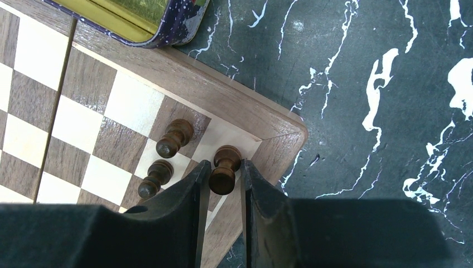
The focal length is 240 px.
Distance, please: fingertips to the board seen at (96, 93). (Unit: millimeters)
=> 87 mm
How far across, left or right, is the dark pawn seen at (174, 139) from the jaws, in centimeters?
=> left by 2.5 cm
